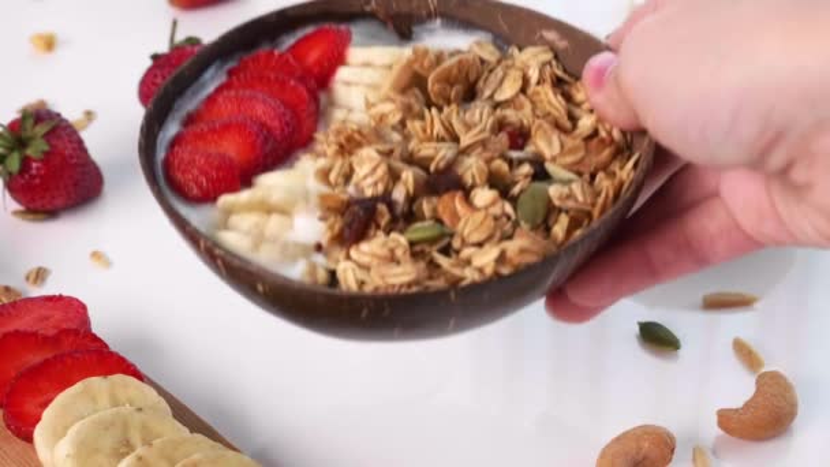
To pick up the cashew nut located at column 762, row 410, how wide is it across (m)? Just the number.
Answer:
0.013
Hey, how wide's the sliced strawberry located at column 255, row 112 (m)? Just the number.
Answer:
0.026
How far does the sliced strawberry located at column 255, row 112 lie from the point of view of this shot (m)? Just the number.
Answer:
0.474
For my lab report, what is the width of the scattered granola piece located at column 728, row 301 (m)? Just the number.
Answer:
0.004
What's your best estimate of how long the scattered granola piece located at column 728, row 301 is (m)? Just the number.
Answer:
0.016
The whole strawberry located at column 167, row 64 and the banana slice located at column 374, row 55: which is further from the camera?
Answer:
whole strawberry
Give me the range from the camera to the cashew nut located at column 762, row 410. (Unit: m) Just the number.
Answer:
0.476
